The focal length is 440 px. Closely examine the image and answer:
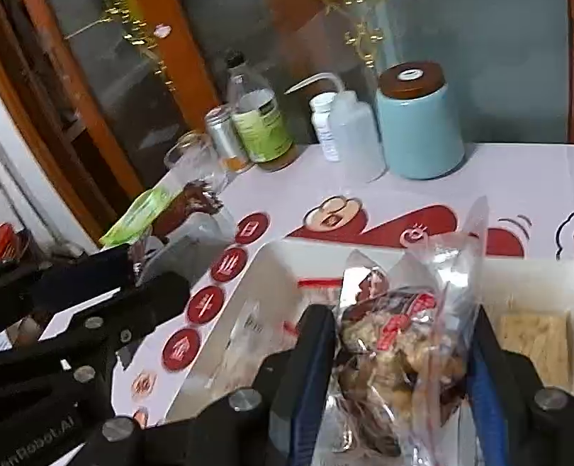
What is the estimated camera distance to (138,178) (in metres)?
1.14

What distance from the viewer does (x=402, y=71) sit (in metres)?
0.51

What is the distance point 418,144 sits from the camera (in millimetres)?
514

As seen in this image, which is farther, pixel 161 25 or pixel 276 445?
pixel 161 25

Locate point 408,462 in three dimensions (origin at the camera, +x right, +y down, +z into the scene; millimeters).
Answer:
(29, 61, 100)

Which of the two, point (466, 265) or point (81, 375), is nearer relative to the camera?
point (466, 265)

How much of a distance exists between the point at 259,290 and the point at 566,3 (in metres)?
0.50

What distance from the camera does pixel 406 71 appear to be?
1.648 feet

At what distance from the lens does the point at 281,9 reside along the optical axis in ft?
1.94

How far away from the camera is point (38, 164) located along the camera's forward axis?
123.7 cm

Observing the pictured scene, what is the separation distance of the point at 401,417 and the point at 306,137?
2.235 feet

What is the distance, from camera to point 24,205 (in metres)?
1.47

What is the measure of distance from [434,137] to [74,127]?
123.9cm

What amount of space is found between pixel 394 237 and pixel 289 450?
0.44 metres

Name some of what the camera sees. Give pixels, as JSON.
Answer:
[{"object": "clear bag", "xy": [402, 340]}]

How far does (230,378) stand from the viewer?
0.33 metres

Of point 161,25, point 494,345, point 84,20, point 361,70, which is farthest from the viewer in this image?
point 84,20

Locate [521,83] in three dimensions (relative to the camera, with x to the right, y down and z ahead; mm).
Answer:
(319, -210, 510)
